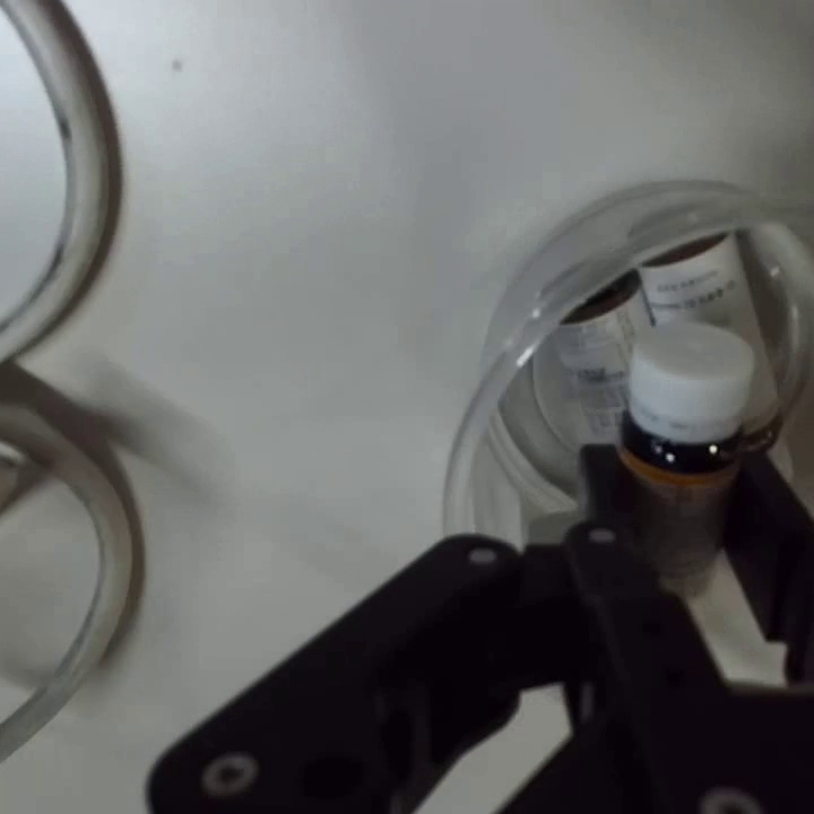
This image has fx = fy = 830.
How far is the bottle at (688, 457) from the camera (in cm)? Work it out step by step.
Physical span ≈ 2.2 cm
Endpoints: (619, 446), (738, 465)
Span in pixels = √((738 - 619)² + (465 - 446)²) = 121 px
Distance = focal length × physical span / span in pixels = 830 × 2.2 / 121 = 15.1 cm
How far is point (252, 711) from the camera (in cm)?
8.8
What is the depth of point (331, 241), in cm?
20.0
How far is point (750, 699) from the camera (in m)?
0.09
